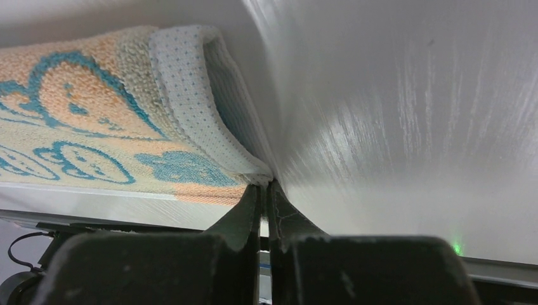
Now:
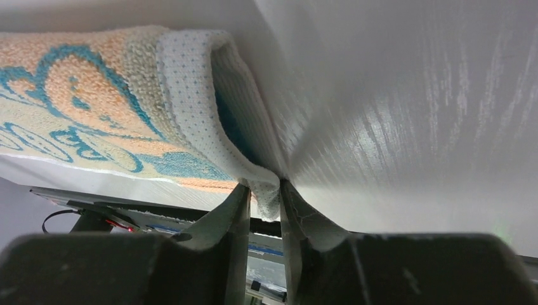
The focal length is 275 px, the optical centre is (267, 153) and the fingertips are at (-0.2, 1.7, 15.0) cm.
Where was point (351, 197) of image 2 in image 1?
[331, 198]
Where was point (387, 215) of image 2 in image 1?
[362, 217]
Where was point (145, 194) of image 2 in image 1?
[125, 212]
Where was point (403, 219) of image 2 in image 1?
[377, 221]
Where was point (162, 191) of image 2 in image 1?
[146, 208]
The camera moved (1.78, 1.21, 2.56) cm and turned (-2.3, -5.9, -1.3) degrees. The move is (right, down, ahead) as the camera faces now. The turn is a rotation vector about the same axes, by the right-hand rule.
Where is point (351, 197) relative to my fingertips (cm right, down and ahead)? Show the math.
Same point in image 1: (331, 198)
Lens distortion: small
Corrected for the turn = (331, 198) rotated by (2.3, 5.9, 1.3) degrees = (360, 190)
Parallax in x = 360 - 351 = 9 px, too small to triangulate
Depth ≈ 14.0 cm
Right of the camera = (x - centre x) * depth / focal length = (351 - 267) * 14.0 / 275 = 4.3 cm
Down from the camera = (y - centre y) * depth / focal length = (197 - 153) * 14.0 / 275 = 2.2 cm
Offset = (right, down, depth) - fingertips = (4.3, 2.2, 14.0) - (-0.2, 1.7, 15.0) = (4.5, 0.5, -1.0) cm
Between the fingers? maybe
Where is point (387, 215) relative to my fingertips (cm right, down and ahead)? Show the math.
Same point in image 1: (362, 217)
Lens distortion: small
Corrected for the turn = (362, 217) rotated by (2.3, 5.9, 1.3) degrees = (393, 210)
Parallax in x = 393 - 387 = 6 px, too small to triangulate
Depth ≈ 14.4 cm
Right of the camera = (x - centre x) * depth / focal length = (387 - 267) * 14.4 / 275 = 6.3 cm
Down from the camera = (y - centre y) * depth / focal length = (215 - 153) * 14.4 / 275 = 3.2 cm
Offset = (right, down, depth) - fingertips = (6.3, 3.2, 14.4) - (-0.2, 1.7, 15.0) = (6.5, 1.5, -0.6) cm
Between the fingers? no
